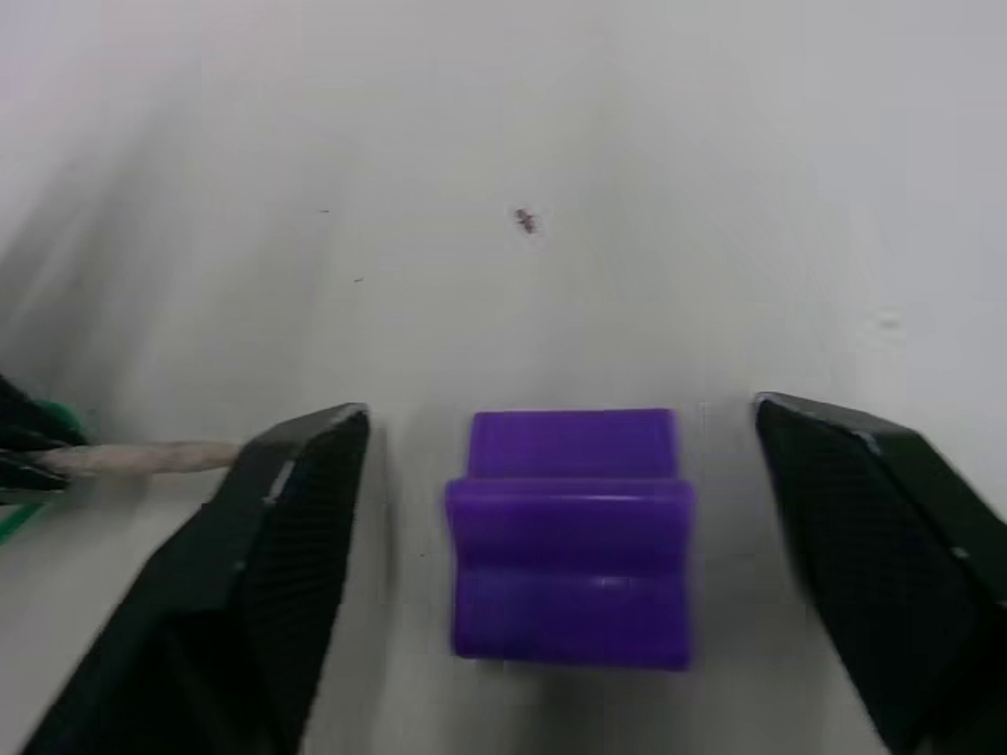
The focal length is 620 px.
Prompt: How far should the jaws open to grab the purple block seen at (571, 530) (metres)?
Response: around 0.03 metres

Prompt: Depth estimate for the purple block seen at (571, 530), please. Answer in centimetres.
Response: around 8 centimetres

